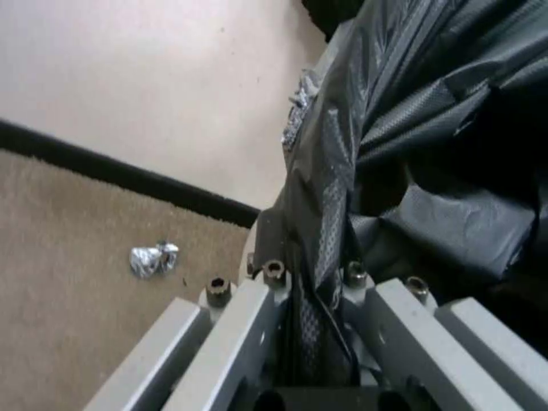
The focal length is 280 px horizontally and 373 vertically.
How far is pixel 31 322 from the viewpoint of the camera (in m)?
0.428

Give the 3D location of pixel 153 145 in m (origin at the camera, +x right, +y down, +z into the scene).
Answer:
(-0.243, -0.095, 0.561)

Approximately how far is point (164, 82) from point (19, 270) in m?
0.333

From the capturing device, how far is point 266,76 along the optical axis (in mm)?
496

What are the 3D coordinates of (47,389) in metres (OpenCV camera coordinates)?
(-0.329, 0.197, 0.399)

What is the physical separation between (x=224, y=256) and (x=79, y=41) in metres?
0.399

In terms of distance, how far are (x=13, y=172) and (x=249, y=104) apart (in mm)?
452

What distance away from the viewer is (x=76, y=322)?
453 mm

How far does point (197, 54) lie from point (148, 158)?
8.23 inches

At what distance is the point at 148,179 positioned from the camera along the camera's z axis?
598 millimetres

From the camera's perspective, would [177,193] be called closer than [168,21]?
No

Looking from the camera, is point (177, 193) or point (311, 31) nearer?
point (311, 31)

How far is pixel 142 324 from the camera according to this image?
1.625 feet

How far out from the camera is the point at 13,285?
44.0 centimetres

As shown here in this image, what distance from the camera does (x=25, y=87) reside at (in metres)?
0.479

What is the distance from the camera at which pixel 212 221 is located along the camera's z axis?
0.669 m

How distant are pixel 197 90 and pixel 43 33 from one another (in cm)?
24.0

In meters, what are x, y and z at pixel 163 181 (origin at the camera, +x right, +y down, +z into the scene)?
(-0.240, -0.044, 0.605)

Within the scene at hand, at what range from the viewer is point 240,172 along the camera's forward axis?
61.3cm

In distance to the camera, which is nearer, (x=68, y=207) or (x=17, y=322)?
(x=17, y=322)

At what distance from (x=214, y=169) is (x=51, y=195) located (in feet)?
1.017
